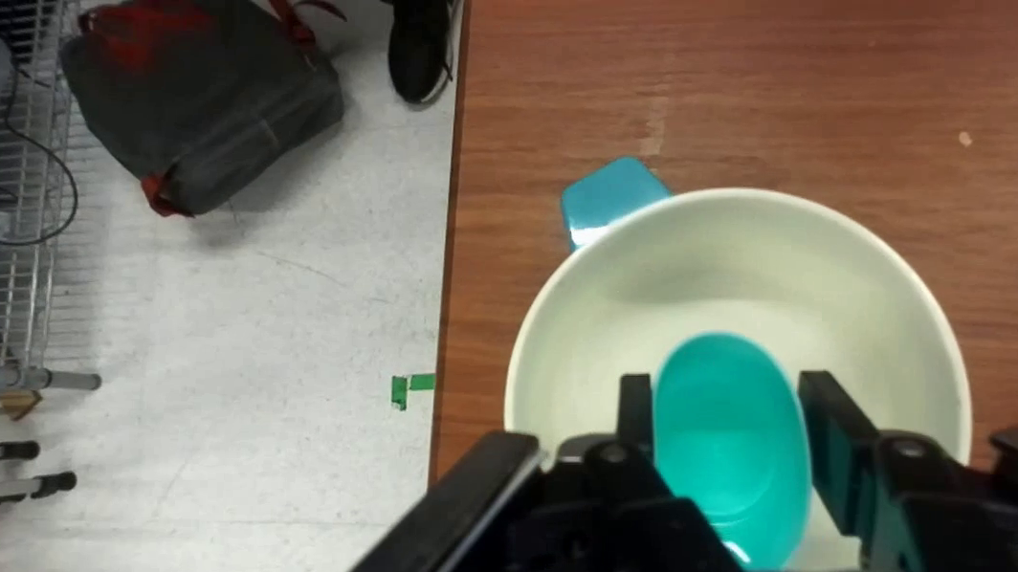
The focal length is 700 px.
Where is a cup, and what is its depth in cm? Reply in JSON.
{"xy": [745, 261], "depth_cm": 21.7}
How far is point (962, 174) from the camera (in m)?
0.252
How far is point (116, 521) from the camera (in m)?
1.031
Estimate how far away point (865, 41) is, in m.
0.260
